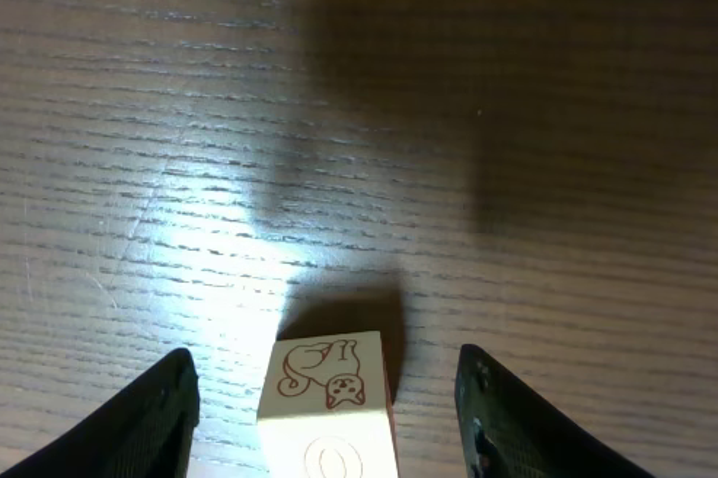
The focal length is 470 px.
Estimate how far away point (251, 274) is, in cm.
12.6
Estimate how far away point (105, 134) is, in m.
0.11
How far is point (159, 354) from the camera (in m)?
0.14
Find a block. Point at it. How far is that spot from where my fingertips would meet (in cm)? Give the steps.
Where the fingertips would meet: pixel (316, 387), depth: about 9.5 cm
Block: pixel (324, 411), depth: about 10.3 cm
Ahead = object depth - fingertip depth = 10.3 - 9.5 = 0.8 cm
Right of the fingertips: about 0.2 cm
Down from the fingertips: about 0.9 cm
Straight-line distance = sqrt(ahead^2 + right^2 + down^2) = sqrt(0.8^2 + 0.2^2 + 0.9^2) = 1.2 cm
